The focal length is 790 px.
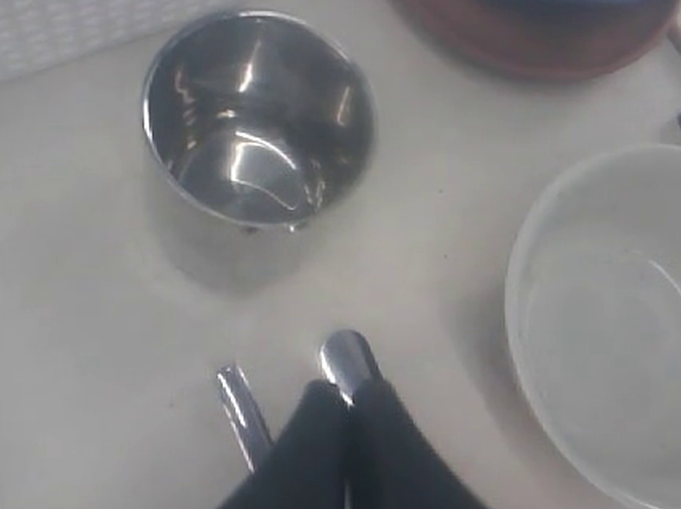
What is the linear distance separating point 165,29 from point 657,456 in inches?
9.84

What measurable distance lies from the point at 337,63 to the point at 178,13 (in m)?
0.09

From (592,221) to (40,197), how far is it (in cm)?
20.7

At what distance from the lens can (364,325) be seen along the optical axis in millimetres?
299

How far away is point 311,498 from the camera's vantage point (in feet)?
0.27

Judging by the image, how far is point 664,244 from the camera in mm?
315

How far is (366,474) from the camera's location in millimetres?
91

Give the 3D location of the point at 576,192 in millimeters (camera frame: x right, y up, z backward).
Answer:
(84, 22, -280)

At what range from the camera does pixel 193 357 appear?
283mm

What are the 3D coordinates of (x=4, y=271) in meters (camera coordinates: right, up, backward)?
(-0.117, -0.006, -0.279)

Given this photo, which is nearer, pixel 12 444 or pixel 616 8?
pixel 12 444

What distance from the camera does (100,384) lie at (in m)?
0.28

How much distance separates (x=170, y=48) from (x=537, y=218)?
5.18 inches

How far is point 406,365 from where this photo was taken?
298 mm

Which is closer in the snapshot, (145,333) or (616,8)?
(145,333)

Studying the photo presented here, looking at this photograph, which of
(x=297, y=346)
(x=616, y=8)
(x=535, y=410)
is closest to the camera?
(x=535, y=410)

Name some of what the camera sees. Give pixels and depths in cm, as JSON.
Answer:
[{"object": "steel cup", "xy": [260, 117], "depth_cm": 29.6}, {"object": "fork handle", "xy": [348, 357], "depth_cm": 29.2}, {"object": "cream bowl", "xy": [680, 325], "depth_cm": 31.6}]

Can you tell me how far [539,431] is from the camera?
11.83 inches
